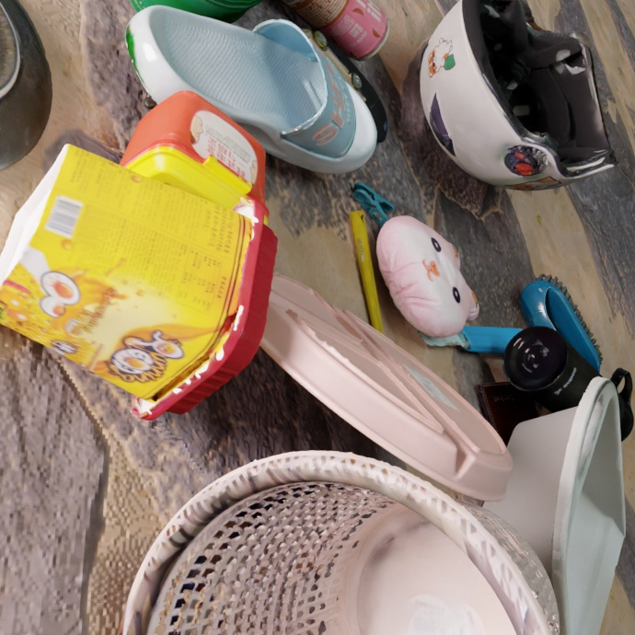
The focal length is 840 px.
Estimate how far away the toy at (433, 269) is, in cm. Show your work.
Opposite edges: (395, 215), (450, 336)
True span across the line of sight ≈ 12.6 cm
Span in pixels = √((450 − 395)² + (336 − 215)²) = 133 px
Distance from the camera = focal length × true span / span in pixels = 840 × 12.6 / 133 = 79.6 cm
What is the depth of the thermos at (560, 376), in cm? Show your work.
Opposite edges: (506, 346), (633, 418)
True span across the line of sight ≈ 15.9 cm
Span in pixels = √((633 − 506)² + (418 − 346)²) = 146 px
Distance from the camera = focal length × true span / span in pixels = 840 × 15.9 / 146 = 91.5 cm
